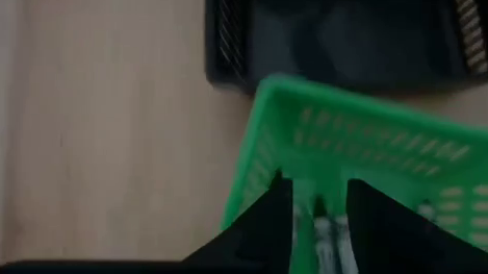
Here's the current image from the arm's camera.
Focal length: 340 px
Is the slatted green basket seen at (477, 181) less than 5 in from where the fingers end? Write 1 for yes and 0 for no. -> 1
